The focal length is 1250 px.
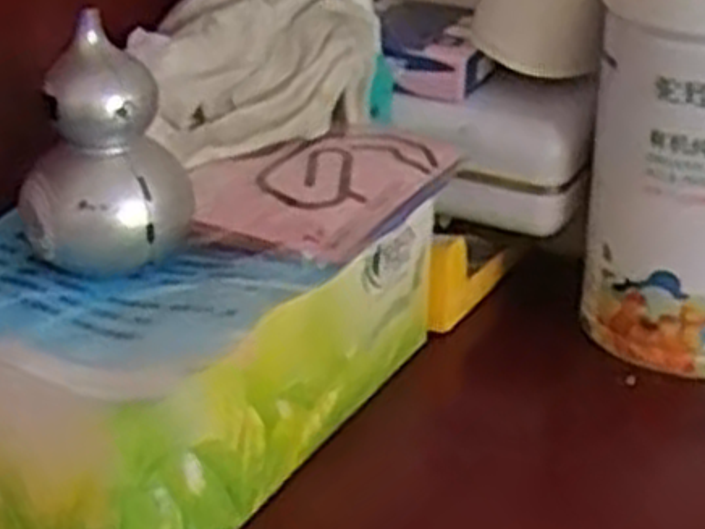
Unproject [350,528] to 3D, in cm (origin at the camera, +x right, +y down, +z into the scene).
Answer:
(-0.1, 12.7, 60.0)

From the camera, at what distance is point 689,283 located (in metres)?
0.585

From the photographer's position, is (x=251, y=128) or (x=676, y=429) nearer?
(x=251, y=128)

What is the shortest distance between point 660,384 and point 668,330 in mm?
49

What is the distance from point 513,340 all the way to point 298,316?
0.212 meters

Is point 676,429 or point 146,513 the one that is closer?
point 146,513

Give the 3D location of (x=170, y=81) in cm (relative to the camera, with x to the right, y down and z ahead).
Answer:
(-8.0, -8.0, 54.7)

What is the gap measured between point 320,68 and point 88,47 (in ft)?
0.468

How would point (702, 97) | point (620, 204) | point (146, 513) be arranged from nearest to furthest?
point (146, 513), point (702, 97), point (620, 204)

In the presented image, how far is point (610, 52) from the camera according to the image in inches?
22.76

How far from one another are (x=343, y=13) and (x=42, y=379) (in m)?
0.270

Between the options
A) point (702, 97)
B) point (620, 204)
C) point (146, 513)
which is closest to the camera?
point (146, 513)

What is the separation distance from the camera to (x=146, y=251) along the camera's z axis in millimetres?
469

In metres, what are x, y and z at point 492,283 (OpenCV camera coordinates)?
(0.077, 0.011, 0.689)

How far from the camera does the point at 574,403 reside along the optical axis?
64.7 cm

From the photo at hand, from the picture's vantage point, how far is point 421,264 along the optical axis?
0.605 metres

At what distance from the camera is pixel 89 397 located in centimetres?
40.6

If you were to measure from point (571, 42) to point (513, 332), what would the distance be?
0.158 m

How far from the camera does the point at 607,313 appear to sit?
0.620m

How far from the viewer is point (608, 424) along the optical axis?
2.108 ft

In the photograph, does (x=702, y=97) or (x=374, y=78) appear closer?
(x=702, y=97)

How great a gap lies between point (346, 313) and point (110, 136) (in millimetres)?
133

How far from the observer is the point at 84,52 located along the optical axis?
461 mm
